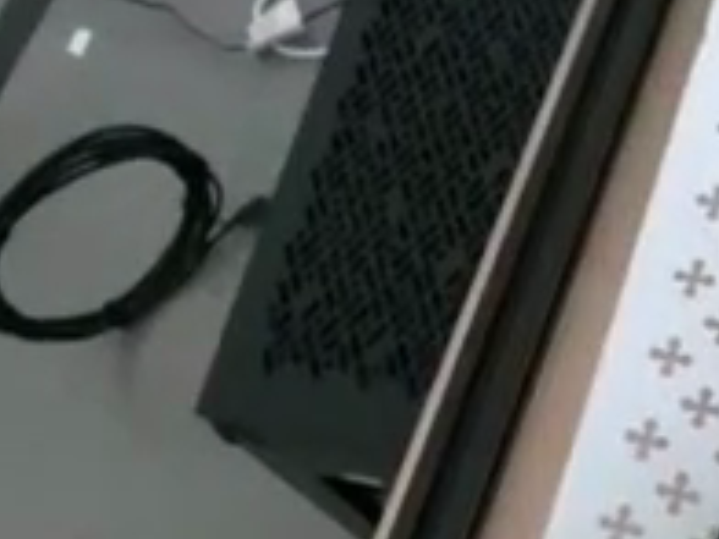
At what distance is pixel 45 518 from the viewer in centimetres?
131.3

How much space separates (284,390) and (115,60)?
3.281ft

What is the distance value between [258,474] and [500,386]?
36.83 inches

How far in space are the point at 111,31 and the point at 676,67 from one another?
129.5 cm

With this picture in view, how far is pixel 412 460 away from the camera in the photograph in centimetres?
33.9

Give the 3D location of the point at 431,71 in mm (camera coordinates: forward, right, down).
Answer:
(707, 45, -112)

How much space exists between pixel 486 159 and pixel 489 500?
1.165 ft

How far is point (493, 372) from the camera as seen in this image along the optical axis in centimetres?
34.3

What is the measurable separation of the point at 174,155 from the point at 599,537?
1.309 m

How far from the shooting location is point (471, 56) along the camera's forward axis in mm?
702

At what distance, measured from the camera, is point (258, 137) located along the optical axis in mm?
1436

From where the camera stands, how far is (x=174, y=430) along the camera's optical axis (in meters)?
1.306

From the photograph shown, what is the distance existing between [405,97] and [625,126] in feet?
1.128

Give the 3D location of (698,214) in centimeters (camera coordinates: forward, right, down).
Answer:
(20.3, 5.9, -1.0)

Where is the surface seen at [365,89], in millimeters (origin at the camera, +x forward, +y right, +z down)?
(717, 7, -102)

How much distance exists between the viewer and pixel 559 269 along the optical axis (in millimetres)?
348

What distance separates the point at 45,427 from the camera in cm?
136.6

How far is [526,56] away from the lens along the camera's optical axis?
688 millimetres
